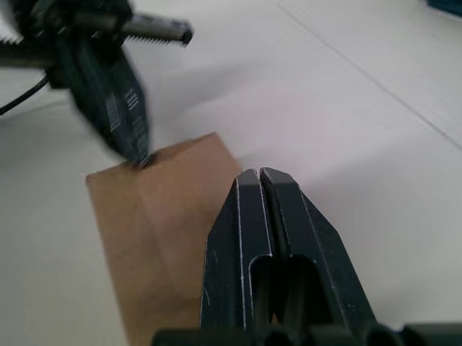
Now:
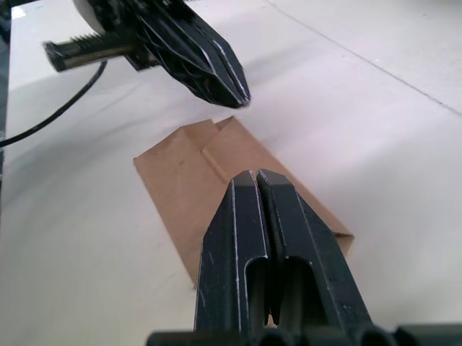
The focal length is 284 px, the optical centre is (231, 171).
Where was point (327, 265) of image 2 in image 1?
on the gripper
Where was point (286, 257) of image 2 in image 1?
on the gripper
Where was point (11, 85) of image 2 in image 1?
out of view
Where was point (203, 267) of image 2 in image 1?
on the gripper
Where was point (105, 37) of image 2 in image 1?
moved
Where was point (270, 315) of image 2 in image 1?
on the gripper
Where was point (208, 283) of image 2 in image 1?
on the gripper
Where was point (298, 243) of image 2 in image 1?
on the gripper
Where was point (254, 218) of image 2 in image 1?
on the gripper
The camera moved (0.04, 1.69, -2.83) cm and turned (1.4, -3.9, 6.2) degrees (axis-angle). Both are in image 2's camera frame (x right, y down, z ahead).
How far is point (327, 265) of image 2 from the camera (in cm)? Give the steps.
Match in image 1: it moves with the camera, so can't triangulate
Depth by eye ~ 5.9 cm
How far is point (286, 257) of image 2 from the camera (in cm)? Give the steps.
Match in image 1: it moves with the camera, so can't triangulate
Depth by eye ~ 5.9 cm
